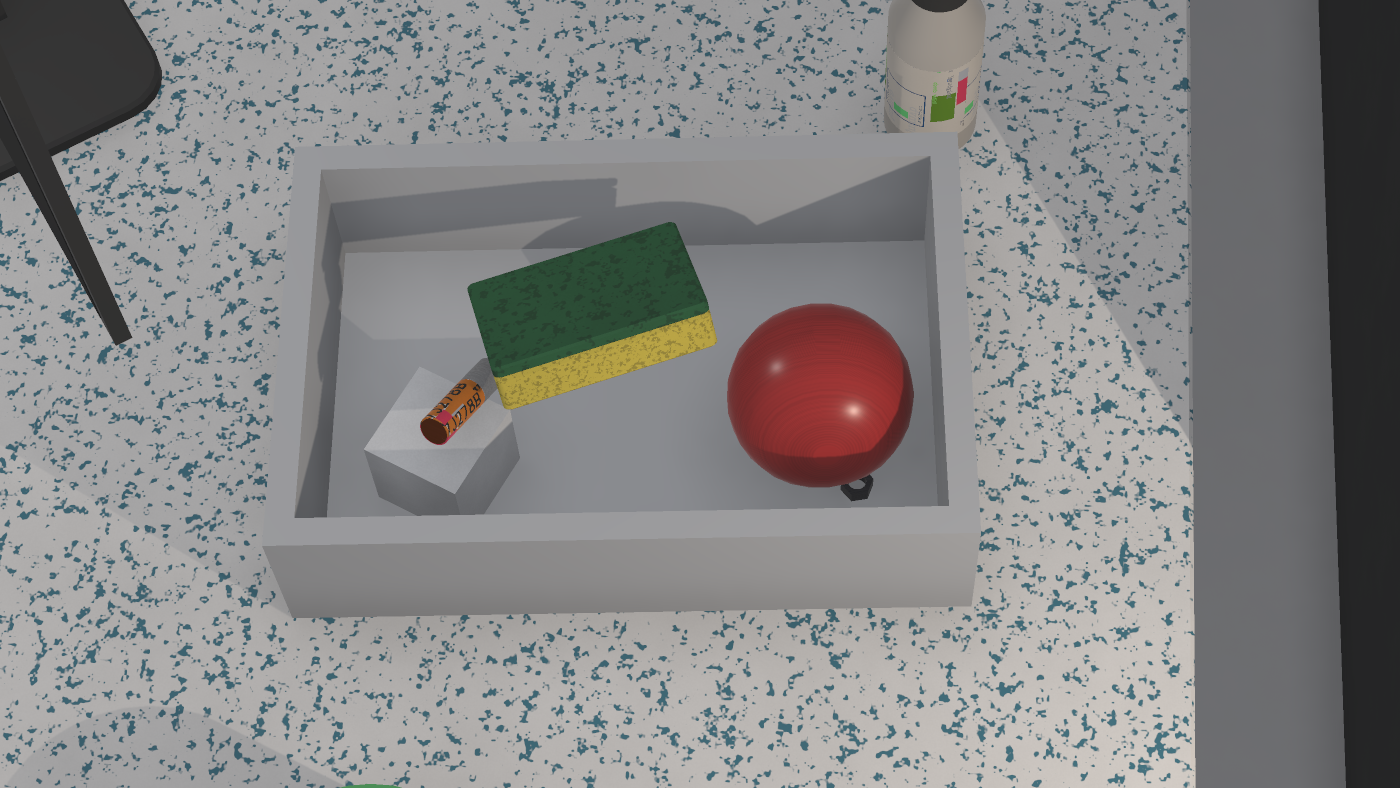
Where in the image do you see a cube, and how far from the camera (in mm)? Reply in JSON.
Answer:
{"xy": [447, 466], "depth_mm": 1157}

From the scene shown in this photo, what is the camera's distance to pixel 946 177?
1189 mm

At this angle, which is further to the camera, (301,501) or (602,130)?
(602,130)

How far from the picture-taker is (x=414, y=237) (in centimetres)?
125.4

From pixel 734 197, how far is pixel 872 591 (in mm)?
198

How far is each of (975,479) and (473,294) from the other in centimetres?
23.5

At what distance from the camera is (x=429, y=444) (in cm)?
116.3

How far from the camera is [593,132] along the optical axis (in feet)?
4.26

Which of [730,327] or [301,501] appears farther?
[730,327]

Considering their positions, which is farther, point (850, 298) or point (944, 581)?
point (850, 298)

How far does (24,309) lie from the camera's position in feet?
4.14

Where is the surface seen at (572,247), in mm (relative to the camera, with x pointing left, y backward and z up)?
(60, -1263, 69)

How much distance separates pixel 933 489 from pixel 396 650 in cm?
24.9

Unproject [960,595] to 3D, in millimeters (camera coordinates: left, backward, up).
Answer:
(-113, -1161, -88)

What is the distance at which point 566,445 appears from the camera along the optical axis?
47.75 inches

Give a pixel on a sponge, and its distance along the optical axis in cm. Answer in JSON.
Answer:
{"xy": [591, 315], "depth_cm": 114.4}

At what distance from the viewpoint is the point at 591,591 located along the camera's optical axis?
1156 mm

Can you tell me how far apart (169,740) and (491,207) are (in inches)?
11.11

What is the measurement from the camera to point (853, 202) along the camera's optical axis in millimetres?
1229
